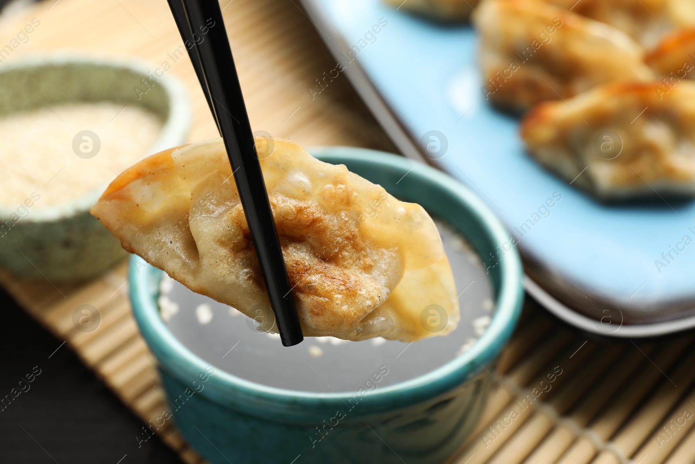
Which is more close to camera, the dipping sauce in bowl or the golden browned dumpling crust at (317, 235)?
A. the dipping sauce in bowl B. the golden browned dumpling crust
B. the golden browned dumpling crust
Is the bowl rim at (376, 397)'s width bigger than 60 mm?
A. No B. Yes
B. Yes
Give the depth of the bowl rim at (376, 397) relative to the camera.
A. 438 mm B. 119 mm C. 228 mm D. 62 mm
C. 228 mm
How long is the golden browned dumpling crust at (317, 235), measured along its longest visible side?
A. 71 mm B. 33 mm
A. 71 mm
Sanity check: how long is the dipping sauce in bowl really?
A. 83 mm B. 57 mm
A. 83 mm
